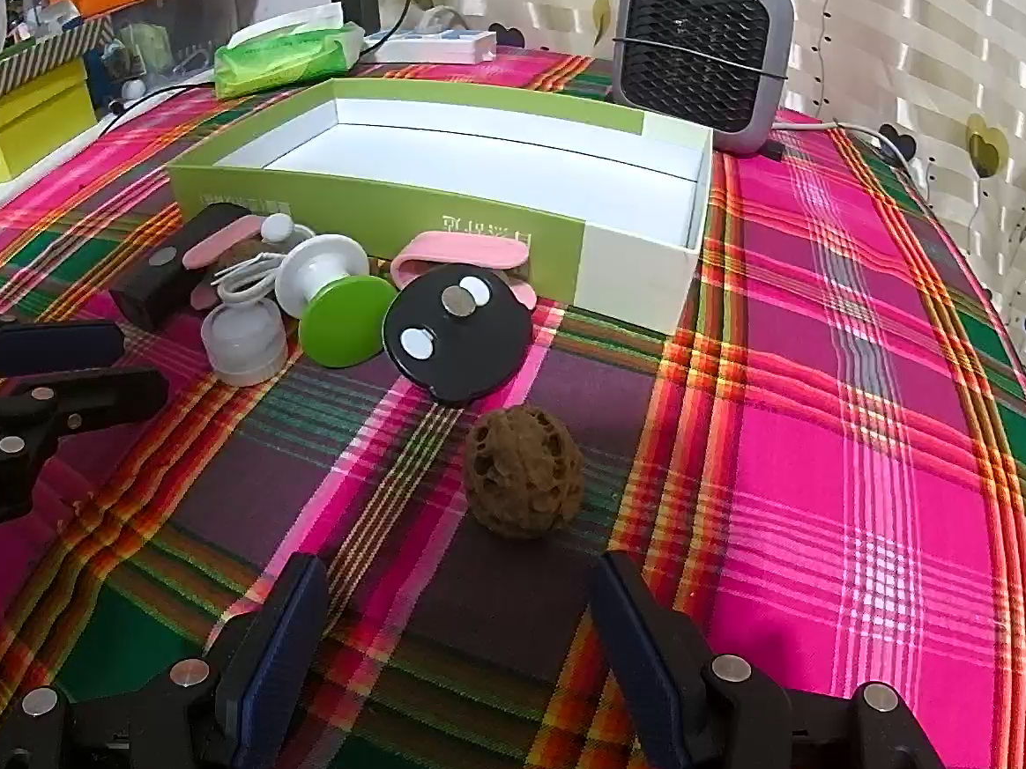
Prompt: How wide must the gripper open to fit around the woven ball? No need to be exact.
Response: 1 inch.

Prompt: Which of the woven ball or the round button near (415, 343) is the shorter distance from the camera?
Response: The woven ball.

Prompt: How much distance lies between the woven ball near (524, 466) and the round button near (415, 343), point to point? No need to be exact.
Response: 2 inches.

